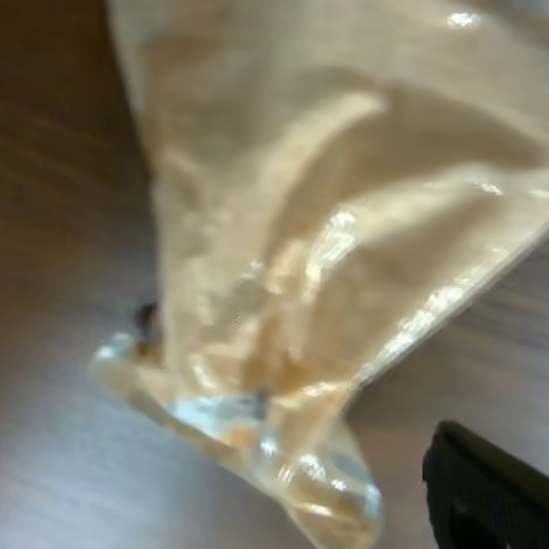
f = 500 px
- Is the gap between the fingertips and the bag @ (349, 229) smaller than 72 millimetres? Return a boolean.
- false
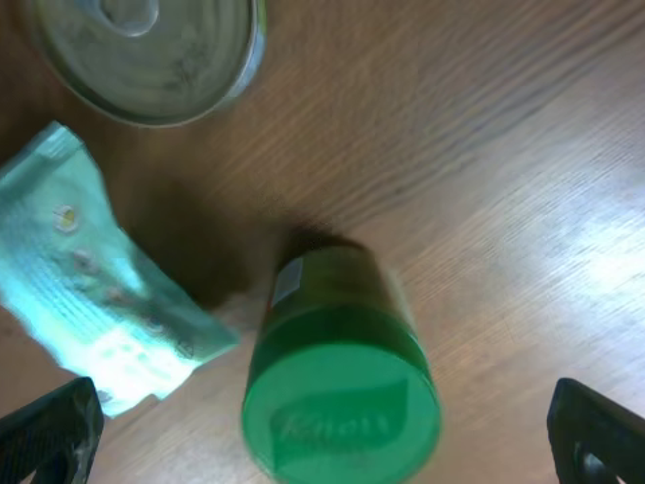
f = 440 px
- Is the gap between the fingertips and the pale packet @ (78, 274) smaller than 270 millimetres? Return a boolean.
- true
